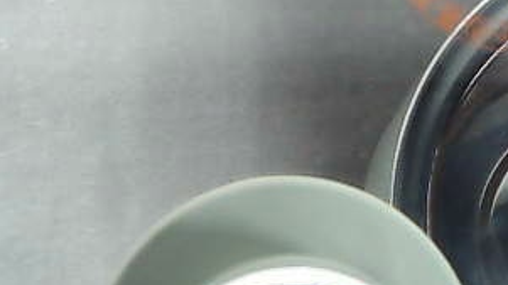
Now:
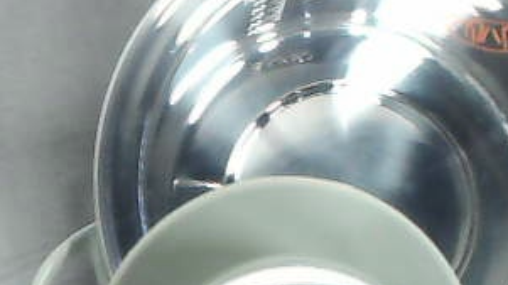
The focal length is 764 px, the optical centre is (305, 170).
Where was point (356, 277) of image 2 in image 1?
moved
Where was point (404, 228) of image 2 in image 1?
moved
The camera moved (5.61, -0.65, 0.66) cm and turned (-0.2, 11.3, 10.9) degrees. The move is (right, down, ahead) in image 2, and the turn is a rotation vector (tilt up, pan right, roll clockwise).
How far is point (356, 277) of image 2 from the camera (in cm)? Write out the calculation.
Match in image 1: it moved, so can't triangulate
Depth ≈ 11.0 cm
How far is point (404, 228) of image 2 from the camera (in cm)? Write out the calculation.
Match in image 1: it moved, so can't triangulate
Depth ≈ 13.4 cm
